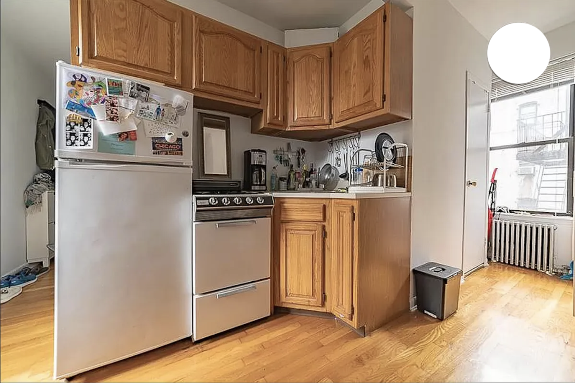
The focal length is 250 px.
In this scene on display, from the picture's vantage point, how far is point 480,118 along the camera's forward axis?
2760 millimetres

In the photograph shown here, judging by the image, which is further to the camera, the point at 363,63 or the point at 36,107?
the point at 363,63

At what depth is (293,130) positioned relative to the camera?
7.65ft

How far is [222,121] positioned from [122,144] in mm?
1009

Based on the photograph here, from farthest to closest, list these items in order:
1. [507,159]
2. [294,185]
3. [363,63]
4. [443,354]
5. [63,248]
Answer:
[507,159] > [294,185] > [363,63] > [443,354] > [63,248]

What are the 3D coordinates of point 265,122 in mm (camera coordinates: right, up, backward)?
(-195, 596, -2221)

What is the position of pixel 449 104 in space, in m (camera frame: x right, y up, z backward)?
(1.49, 0.80, -2.34)

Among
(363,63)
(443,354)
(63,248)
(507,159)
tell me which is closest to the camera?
(63,248)

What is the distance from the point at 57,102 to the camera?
1239 mm

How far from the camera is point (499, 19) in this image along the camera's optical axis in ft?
8.17

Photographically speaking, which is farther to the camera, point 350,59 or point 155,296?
point 350,59

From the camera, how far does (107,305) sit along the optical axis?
1342 millimetres

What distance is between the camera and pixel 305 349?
1551mm

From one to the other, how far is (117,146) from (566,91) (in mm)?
4180

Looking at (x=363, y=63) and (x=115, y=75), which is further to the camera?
(x=363, y=63)

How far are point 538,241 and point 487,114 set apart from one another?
1536mm

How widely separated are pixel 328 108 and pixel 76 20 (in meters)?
1.78

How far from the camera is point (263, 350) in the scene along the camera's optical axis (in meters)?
1.54

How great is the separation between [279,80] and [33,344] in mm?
2505

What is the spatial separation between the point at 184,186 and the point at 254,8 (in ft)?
5.64

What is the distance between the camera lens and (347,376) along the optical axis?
1318 mm

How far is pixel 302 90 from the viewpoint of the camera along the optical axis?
2.29 meters

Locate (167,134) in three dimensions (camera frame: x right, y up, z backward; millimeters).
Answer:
(-717, 337, -1521)
